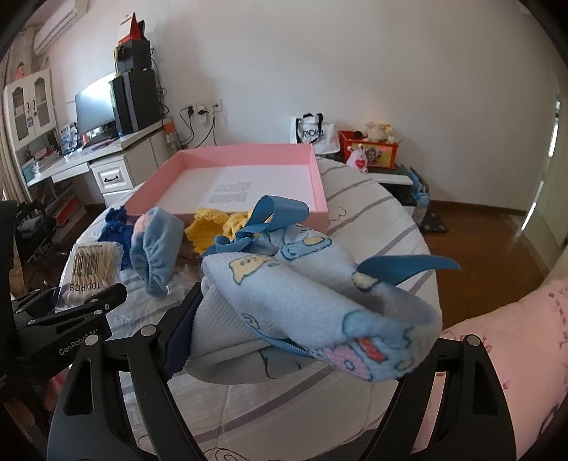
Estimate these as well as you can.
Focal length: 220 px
From the camera, how far is point column 242, row 83?
I'd say 1.017 m.
Which is the more faraway one, point column 312, row 332 or point column 453, row 123?
Point column 453, row 123 sits farther back.
I want to know how far point column 275, row 401 is from the camera.
0.104 m from the camera.
What's the distance to point column 162, row 338 from the camera position?
The depth is 0.064 m.
Check whether point column 446, row 211 lies at a greater depth than point column 238, row 74. Return a boolean.
true
